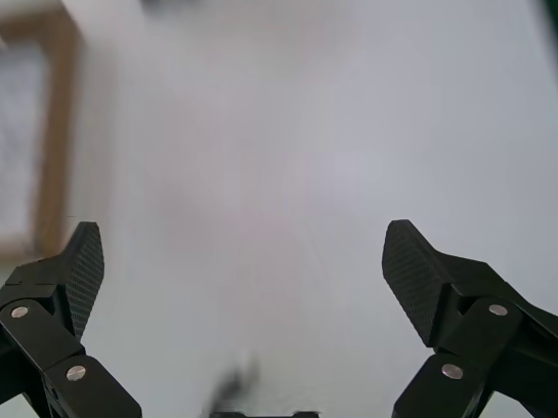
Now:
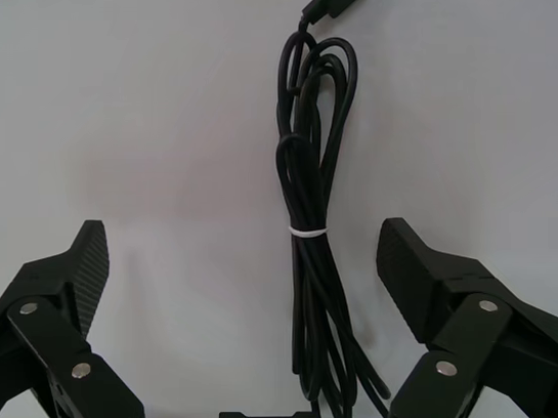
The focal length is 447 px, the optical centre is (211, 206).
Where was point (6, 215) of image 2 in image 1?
out of view
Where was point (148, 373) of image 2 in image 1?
out of view
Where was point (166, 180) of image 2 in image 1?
out of view
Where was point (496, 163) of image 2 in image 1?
out of view
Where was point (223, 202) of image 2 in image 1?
out of view
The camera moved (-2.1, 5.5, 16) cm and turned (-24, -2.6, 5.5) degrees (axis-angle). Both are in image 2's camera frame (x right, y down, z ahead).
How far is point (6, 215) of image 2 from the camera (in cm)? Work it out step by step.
Match in image 1: out of view, so can't triangulate
Depth by eye ≈ 21.5 cm
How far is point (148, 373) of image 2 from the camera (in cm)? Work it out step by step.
Match in image 1: out of view, so can't triangulate
Depth by eye ≈ 19.9 cm
